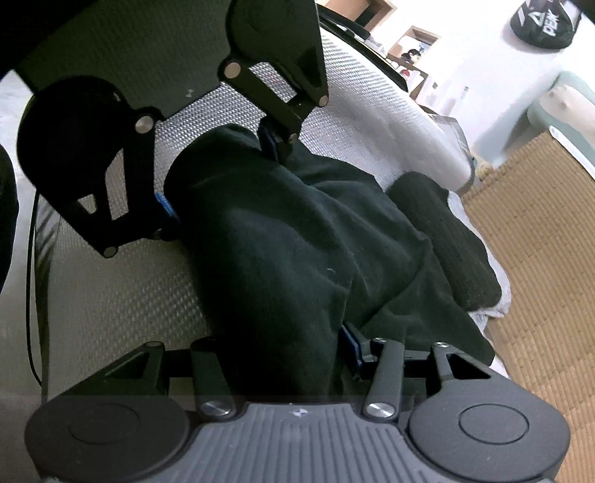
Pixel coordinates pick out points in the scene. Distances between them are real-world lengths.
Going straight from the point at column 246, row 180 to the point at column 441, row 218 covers 26.9 cm.
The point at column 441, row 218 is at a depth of 30.2 cm.
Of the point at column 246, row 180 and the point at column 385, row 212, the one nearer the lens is the point at column 246, row 180.
